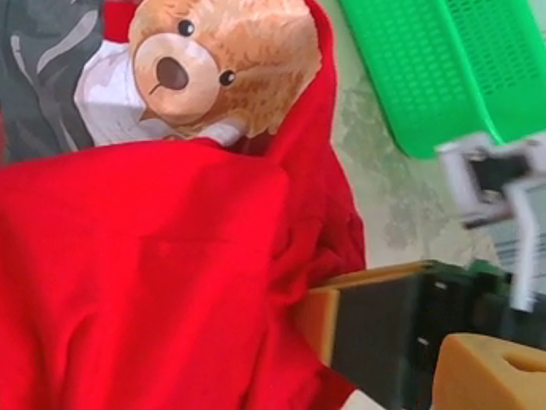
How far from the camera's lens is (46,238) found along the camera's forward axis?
19.7cm

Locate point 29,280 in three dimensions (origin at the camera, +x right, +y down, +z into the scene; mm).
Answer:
(-77, 24, 190)

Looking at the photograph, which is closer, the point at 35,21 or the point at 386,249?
the point at 35,21

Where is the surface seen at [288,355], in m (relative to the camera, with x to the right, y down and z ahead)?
(0.006, 0.067, 0.290)

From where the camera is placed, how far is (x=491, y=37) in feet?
2.332

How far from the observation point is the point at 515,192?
0.273 meters

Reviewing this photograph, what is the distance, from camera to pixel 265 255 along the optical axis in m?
0.255

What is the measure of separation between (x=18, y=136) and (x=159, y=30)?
91mm

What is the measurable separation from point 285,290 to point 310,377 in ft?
0.164

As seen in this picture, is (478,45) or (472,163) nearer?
(472,163)

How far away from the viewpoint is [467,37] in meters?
0.722

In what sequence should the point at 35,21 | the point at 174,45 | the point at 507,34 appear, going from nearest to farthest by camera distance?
the point at 35,21 → the point at 174,45 → the point at 507,34

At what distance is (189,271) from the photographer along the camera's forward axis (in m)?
0.229

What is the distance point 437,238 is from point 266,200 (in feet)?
1.245

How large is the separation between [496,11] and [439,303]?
534mm

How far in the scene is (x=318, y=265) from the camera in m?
0.309

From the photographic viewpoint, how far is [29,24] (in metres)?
0.269

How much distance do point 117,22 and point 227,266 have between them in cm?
14.0

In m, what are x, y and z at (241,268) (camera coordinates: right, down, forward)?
(-0.013, 0.024, 0.245)

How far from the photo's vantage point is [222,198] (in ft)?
0.813

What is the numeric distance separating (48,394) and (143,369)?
3.2 cm

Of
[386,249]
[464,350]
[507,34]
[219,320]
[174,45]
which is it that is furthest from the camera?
[507,34]

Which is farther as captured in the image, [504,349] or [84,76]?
[84,76]
